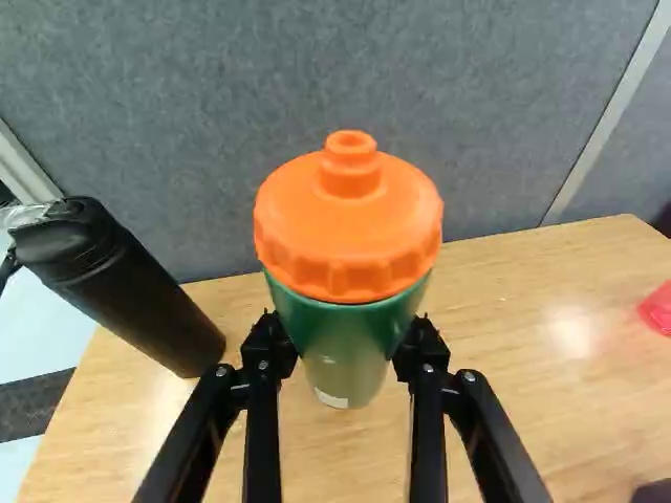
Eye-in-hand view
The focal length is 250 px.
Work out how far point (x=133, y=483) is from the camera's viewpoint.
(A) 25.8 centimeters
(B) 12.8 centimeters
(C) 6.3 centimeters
(A) 25.8 centimeters
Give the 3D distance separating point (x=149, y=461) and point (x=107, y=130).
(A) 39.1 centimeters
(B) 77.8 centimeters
(A) 39.1 centimeters
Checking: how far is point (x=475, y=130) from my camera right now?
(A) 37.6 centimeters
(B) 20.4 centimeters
(A) 37.6 centimeters
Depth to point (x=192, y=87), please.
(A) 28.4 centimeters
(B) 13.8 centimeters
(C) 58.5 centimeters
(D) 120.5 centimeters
(A) 28.4 centimeters
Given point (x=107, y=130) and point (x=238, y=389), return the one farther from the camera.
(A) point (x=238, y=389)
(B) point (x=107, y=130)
(B) point (x=107, y=130)
